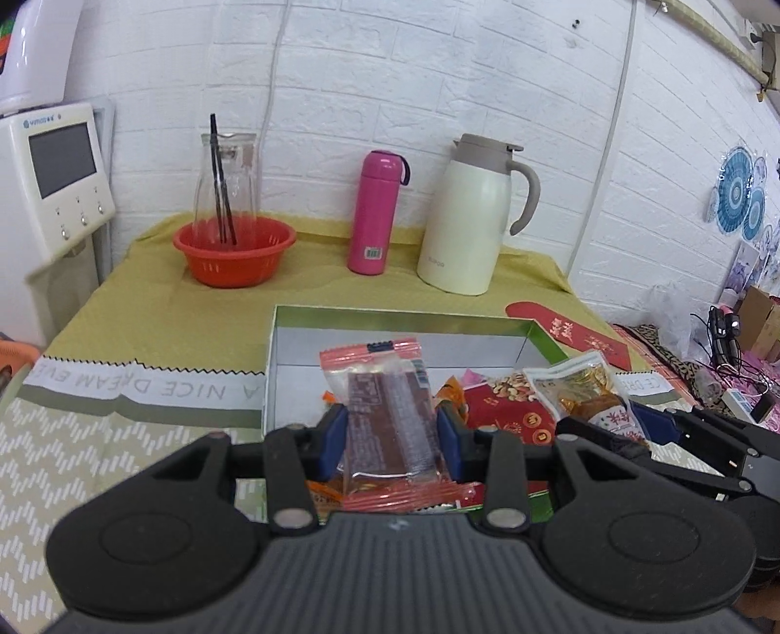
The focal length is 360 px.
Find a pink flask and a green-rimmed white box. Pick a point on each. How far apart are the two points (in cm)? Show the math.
Pink flask: at (373, 215), depth ~ 54.5 cm
Green-rimmed white box: at (390, 317), depth ~ 34.6 cm
Offset across the image ~ 16.6 cm
Depth offset = 54.5 - 34.6 = 19.9 cm
Total distance = sqrt(offset across the image**2 + depth offset**2) = sqrt(16.6**2 + 19.9**2) = 25.9 cm
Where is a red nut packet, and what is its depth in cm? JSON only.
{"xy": [507, 410], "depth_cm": 28.5}
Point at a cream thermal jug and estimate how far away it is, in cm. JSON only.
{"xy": [468, 220], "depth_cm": 54.3}
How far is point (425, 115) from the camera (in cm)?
54.3
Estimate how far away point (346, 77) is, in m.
0.48
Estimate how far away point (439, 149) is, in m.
0.58
